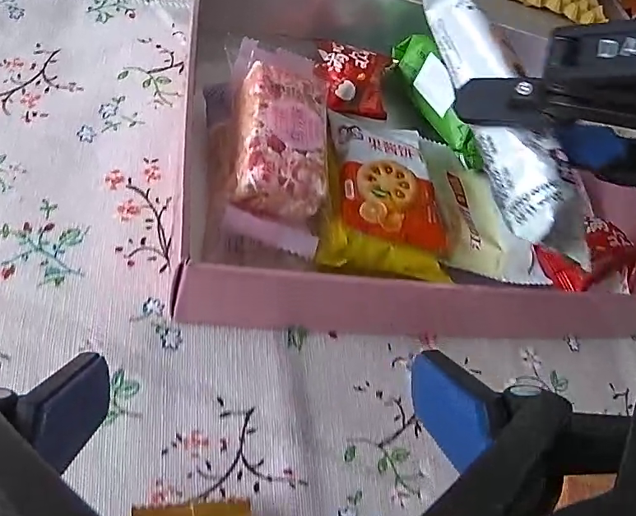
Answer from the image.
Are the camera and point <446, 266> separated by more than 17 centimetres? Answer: yes
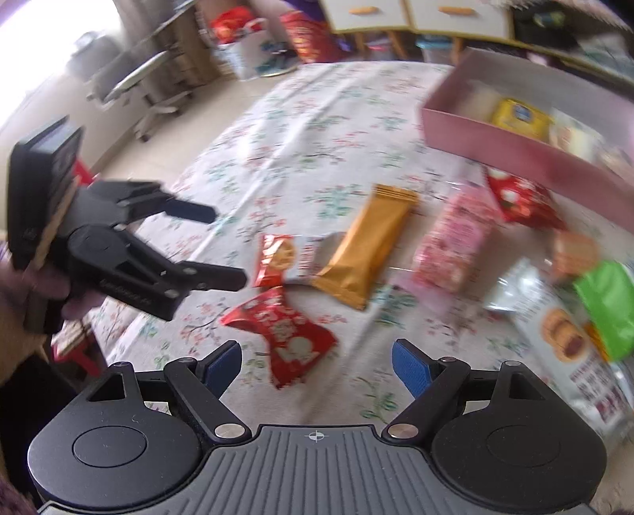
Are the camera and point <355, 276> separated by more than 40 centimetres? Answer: no
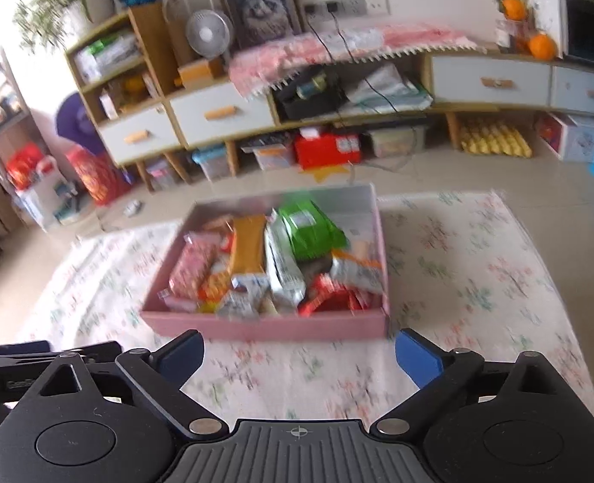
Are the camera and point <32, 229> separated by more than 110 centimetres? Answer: yes
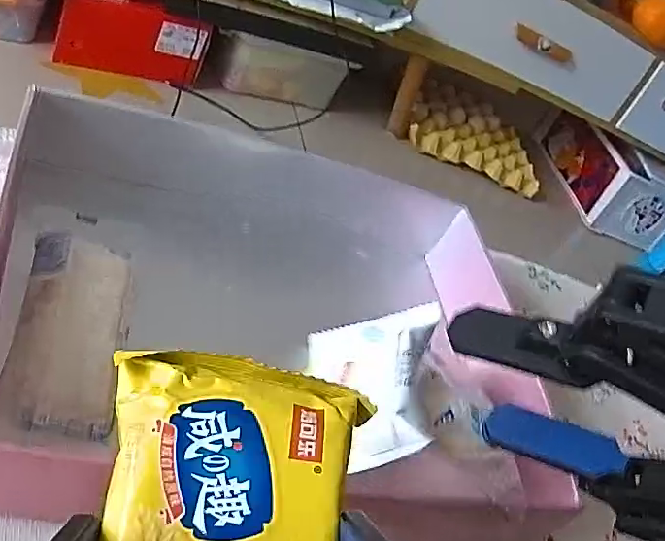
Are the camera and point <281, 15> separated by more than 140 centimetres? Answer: no
